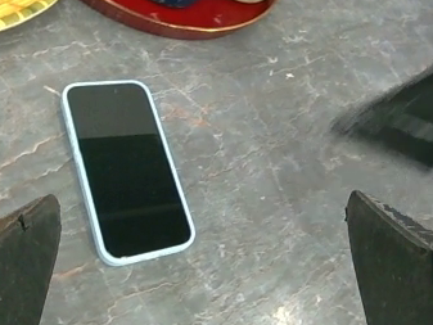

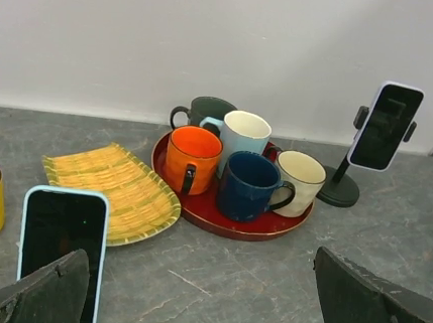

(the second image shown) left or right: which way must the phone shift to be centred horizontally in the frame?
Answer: left
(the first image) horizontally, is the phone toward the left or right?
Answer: left
